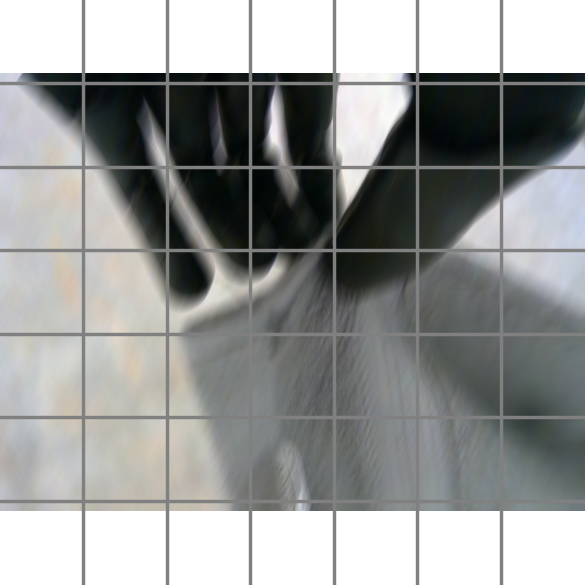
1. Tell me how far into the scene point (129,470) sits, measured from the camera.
48.5 centimeters
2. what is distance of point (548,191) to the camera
87.0 centimeters
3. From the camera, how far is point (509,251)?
79.4 centimeters
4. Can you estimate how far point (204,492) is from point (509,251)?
77.4 centimeters
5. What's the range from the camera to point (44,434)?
46.4 centimeters
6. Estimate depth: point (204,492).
50.8 centimeters
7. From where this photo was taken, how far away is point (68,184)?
53.5 centimeters
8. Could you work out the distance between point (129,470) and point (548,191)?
105.3 centimeters
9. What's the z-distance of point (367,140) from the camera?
74.2 centimeters
